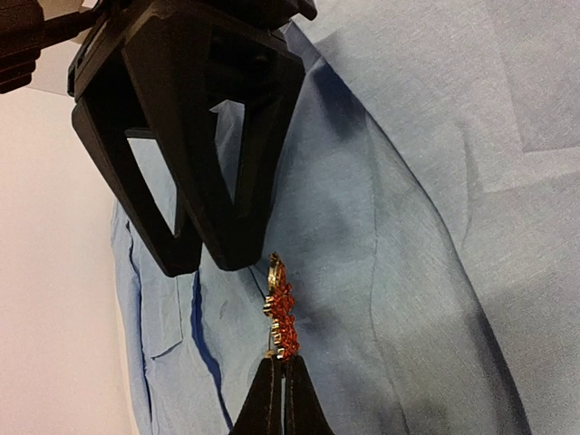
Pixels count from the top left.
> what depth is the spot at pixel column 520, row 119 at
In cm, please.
6.9 cm
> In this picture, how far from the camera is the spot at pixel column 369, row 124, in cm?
11.6 cm
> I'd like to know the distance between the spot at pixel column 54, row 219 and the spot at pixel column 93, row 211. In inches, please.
3.8 in
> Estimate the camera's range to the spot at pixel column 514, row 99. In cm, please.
7.0 cm
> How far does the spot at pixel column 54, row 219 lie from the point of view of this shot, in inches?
21.4 in
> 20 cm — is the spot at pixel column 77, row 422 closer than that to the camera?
no
